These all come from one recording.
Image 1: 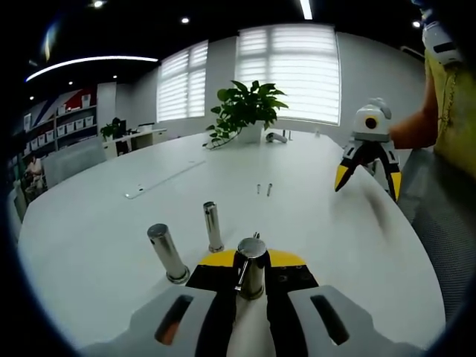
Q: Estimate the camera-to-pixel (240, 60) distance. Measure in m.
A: 2.14 m
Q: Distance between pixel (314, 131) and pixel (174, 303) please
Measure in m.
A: 2.44 m
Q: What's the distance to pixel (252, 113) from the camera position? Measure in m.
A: 0.74 m
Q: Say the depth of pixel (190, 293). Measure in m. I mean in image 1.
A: 0.05 m
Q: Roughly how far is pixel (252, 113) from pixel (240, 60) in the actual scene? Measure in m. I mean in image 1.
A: 2.27 m
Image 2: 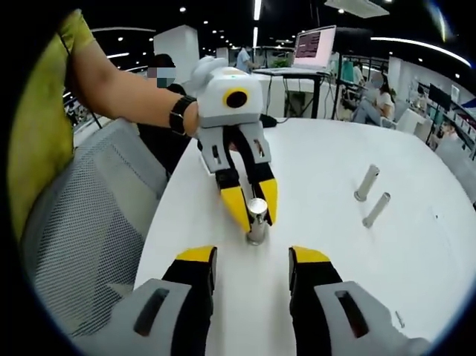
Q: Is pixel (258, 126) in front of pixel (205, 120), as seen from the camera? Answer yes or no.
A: No
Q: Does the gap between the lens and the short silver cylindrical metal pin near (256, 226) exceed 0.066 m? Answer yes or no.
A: Yes
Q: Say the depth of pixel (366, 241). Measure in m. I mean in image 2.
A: 0.16 m
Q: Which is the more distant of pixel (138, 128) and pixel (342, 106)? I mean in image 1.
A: Pixel (138, 128)
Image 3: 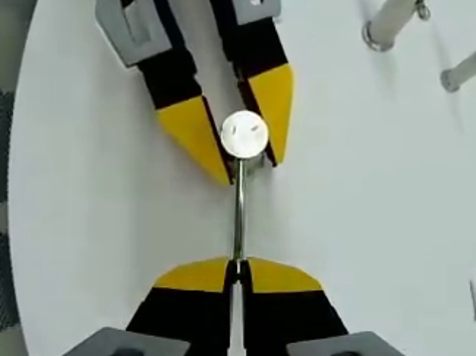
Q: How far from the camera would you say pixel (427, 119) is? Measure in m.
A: 0.19 m
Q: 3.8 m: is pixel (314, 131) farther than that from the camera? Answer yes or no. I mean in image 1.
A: No
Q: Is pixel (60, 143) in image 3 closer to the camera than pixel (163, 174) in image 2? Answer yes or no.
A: Yes
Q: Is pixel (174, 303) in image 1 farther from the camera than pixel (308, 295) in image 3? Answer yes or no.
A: No
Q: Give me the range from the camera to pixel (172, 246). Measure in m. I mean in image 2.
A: 0.18 m
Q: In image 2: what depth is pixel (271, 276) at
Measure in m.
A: 0.15 m
